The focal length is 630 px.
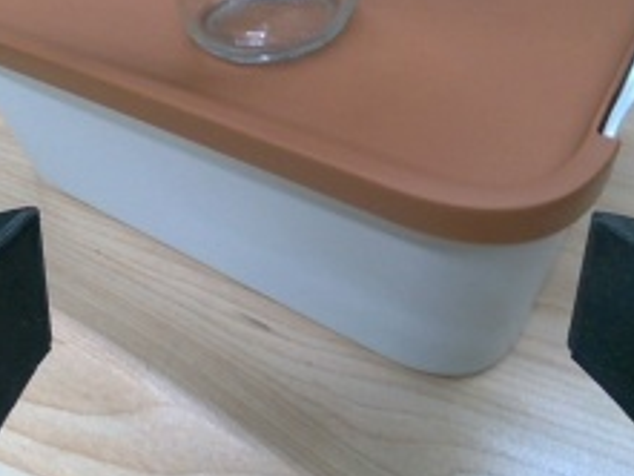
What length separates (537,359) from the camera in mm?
221

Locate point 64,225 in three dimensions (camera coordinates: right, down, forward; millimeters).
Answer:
(-115, -6, 274)

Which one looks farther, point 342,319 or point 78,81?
point 342,319

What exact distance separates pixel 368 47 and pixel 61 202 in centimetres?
17.0

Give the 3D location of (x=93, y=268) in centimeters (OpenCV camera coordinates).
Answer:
(-9.5, 1.3, 25.8)

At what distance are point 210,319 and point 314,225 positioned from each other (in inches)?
3.08

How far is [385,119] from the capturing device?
0.171 m

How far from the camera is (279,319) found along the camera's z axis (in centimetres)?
23.6

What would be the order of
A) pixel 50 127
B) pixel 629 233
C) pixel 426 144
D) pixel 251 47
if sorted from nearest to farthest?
pixel 629 233 < pixel 426 144 < pixel 251 47 < pixel 50 127

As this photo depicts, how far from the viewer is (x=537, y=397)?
21.3cm

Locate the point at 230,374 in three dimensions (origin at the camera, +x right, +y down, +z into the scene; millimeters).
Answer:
(-31, 48, 223)

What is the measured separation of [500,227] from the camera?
0.141m

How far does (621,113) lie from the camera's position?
148 mm

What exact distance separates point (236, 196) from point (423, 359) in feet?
0.264

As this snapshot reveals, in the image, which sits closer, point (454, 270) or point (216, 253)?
point (454, 270)

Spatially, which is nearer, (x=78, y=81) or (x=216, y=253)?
(x=78, y=81)

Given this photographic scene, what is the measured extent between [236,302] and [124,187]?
0.207 ft

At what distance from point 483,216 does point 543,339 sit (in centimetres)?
10.4

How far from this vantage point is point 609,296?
3.67 inches

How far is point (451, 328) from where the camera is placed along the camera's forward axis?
0.620ft

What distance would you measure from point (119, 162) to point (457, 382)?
0.142 m

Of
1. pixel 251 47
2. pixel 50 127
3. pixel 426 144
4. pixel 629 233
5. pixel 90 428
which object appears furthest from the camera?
pixel 50 127

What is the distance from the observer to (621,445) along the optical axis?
202mm
